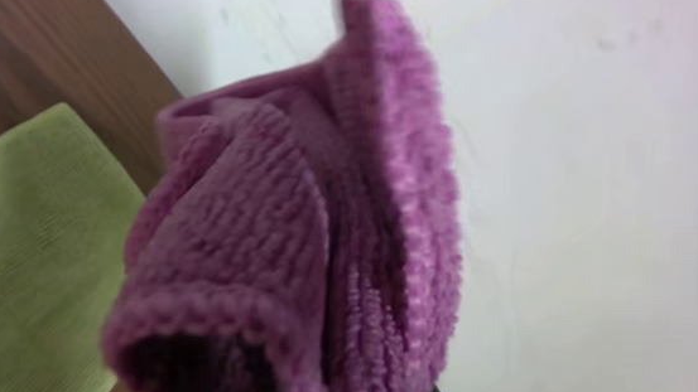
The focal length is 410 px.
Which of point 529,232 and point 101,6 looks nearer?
point 101,6

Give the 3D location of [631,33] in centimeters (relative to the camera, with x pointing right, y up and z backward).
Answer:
(19.2, 11.0, -26.9)

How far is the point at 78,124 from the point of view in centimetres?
23.0

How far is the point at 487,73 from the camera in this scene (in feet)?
1.003

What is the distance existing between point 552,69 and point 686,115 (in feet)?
0.352

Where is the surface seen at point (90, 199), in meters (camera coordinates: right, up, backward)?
(-0.136, -0.002, -0.218)

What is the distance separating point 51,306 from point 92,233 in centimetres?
4.0

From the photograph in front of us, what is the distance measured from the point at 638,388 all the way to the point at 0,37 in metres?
0.719

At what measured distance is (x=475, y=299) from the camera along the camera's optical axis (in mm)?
463

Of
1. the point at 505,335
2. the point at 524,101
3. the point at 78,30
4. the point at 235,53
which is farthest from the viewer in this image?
the point at 505,335

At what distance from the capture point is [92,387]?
0.652ft

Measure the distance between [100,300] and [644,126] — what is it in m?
0.381

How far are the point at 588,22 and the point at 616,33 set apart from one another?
2.1 cm

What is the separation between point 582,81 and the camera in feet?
0.965

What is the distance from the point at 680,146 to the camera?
308 millimetres

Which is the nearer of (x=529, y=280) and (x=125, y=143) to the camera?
(x=125, y=143)

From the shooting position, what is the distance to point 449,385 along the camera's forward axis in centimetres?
59.1

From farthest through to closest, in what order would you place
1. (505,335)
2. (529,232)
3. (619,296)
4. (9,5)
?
(505,335) → (619,296) → (529,232) → (9,5)

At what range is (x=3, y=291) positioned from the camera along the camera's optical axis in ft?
0.569

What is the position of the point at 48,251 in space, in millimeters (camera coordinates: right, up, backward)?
(-140, -26, -194)

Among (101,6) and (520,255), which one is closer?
(101,6)

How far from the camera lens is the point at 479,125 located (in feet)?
1.092

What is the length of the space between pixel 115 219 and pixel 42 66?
0.107 meters
